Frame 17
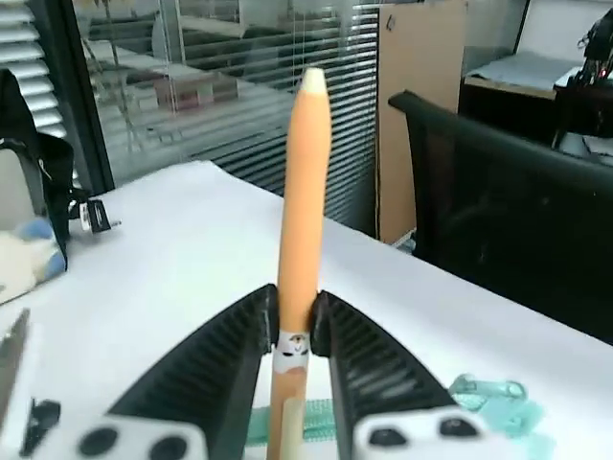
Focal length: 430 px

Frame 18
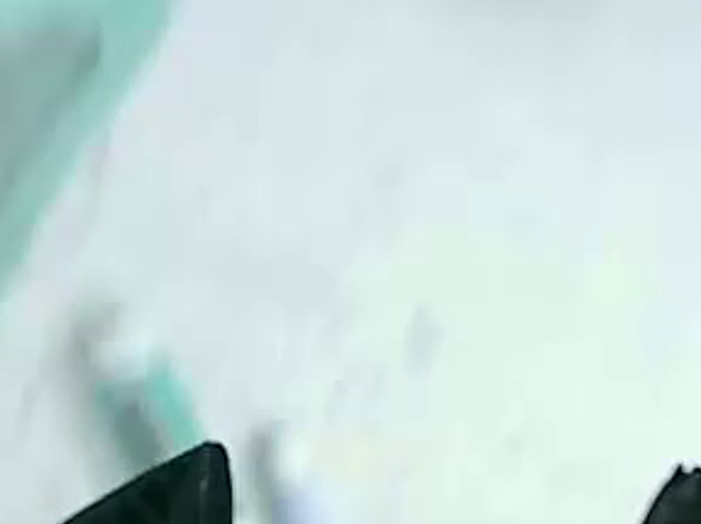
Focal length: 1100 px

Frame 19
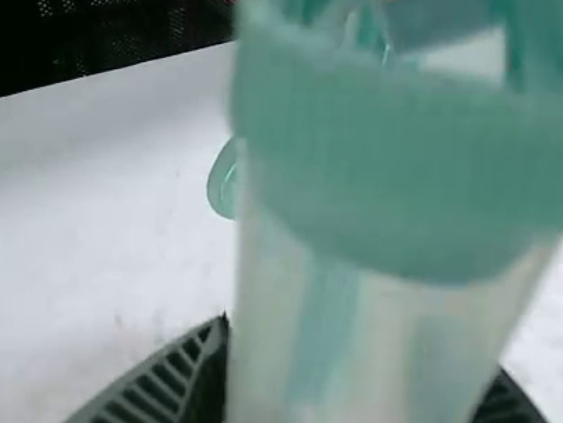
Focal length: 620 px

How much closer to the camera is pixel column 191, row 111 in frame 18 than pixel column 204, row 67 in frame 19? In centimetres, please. 12.2
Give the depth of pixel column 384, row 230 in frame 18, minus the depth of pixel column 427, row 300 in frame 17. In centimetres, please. -15.0
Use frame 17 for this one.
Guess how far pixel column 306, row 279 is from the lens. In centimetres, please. 13.7
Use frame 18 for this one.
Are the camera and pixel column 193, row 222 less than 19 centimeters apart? no
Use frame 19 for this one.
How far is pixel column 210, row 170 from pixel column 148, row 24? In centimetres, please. 26.0
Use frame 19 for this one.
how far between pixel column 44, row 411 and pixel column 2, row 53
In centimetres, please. 37.4
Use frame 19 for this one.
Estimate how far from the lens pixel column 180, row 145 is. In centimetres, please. 39.3
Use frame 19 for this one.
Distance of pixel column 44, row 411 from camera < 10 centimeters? no
